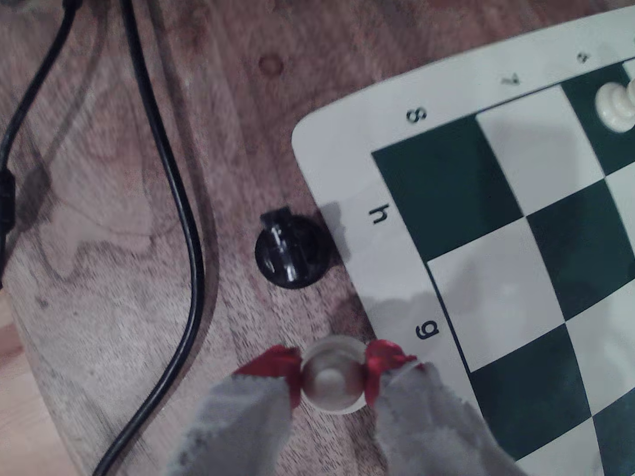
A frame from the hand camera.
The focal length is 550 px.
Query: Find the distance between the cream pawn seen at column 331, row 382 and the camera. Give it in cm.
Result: 12.0
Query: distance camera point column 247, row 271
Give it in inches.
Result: 6.3
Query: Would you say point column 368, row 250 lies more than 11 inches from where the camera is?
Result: nope
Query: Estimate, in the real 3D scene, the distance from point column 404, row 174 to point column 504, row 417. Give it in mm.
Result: 83
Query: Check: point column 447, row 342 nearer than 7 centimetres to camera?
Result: nope
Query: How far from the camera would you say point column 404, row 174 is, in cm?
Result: 16.2
